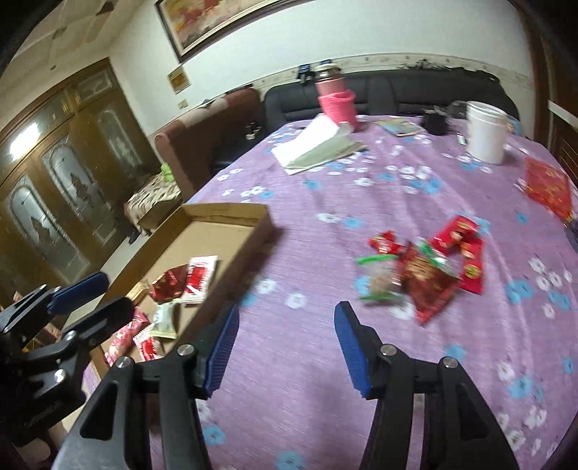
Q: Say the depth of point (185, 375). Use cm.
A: 6 cm.
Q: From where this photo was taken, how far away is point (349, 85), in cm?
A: 110 cm.
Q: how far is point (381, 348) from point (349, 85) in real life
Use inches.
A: 61 in.
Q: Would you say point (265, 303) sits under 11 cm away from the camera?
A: No.
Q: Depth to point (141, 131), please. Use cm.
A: 241 cm.
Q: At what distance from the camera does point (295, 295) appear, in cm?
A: 22 cm.
